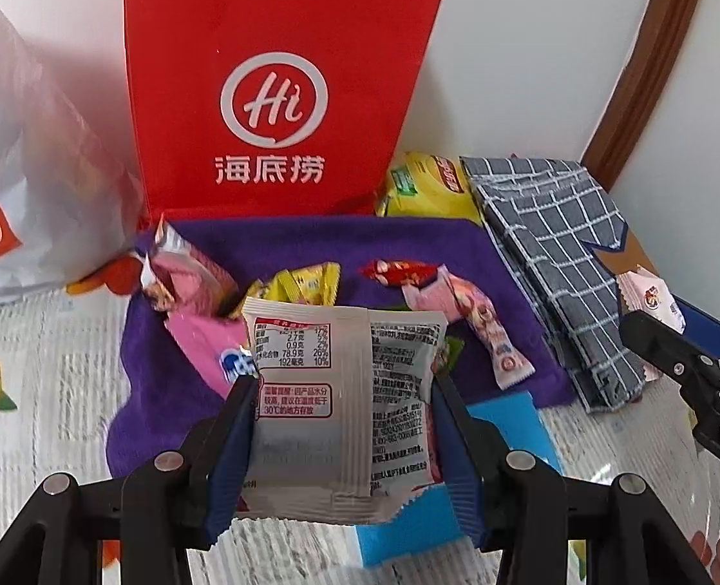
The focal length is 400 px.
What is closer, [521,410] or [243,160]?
[521,410]

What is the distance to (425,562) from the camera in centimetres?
23.0

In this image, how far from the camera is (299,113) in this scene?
0.289m

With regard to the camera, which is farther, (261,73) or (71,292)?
(71,292)

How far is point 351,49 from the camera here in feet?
0.834

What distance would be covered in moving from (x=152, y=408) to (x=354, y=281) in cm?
21.6

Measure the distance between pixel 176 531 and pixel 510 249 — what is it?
1.335 feet

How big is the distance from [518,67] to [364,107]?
29.5cm

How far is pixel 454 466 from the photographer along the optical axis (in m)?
0.090

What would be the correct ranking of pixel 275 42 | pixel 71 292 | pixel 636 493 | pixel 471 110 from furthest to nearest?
1. pixel 471 110
2. pixel 71 292
3. pixel 275 42
4. pixel 636 493

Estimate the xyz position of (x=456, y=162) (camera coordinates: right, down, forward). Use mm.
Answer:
(127, -168, 485)

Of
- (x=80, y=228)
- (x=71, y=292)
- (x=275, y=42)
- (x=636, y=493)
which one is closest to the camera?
(x=636, y=493)

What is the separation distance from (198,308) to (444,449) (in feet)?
0.719

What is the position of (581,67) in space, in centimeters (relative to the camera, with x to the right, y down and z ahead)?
(34.0, -33.6, 46.0)

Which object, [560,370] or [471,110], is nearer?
[560,370]

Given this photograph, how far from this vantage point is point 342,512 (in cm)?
9.8

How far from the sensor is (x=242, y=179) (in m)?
0.323

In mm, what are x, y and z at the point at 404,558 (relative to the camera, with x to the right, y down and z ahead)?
(33, 185, 230)

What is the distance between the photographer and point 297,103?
281 mm

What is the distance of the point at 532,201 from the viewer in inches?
18.56

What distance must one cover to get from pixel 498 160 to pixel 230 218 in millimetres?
343

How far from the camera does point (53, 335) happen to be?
0.266 m

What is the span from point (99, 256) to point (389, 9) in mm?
323
